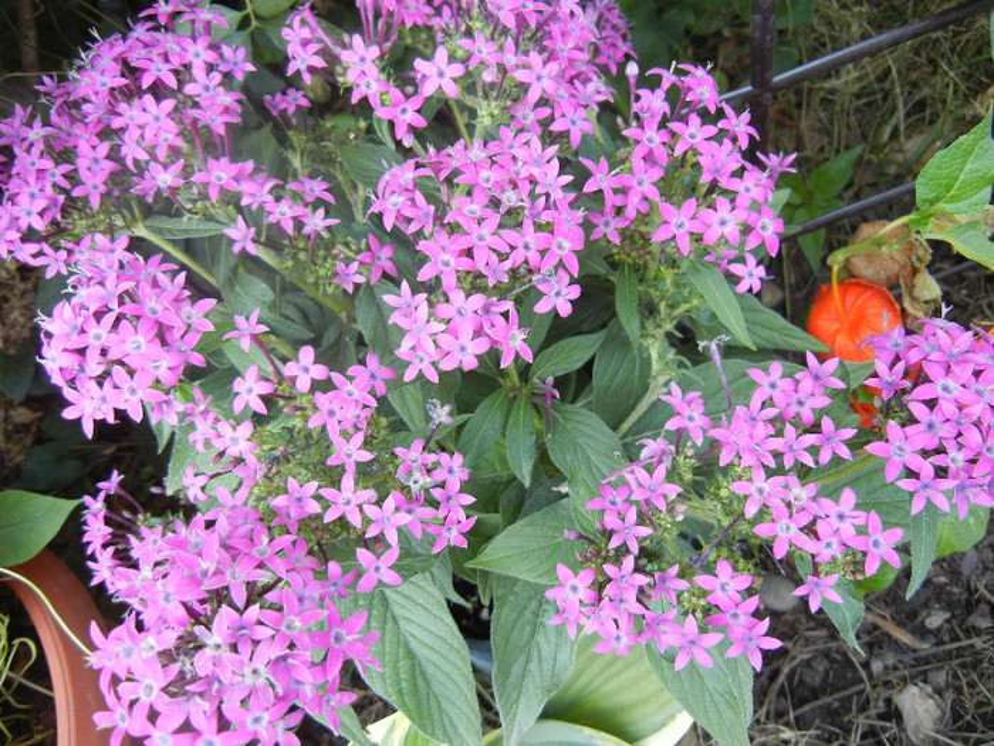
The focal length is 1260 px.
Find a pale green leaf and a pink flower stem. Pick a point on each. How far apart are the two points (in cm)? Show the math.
Pale green leaf: at (614, 694), depth ≈ 55.0 cm
Pink flower stem: at (717, 361), depth ≈ 42.8 cm
Gap in the image plane ≈ 14.6 cm
Depth gap = 55.0 - 42.8 = 12.2 cm
Total distance = sqrt(gap in the image plane^2 + depth gap^2) = sqrt(14.6^2 + 12.2^2) = 19.0 cm
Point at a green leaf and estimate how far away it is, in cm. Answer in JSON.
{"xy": [526, 652], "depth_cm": 47.1}
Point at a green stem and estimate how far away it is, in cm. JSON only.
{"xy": [298, 282], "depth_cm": 48.1}
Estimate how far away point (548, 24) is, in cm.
46.7
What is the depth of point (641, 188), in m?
0.442
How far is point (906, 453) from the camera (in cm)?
40.7
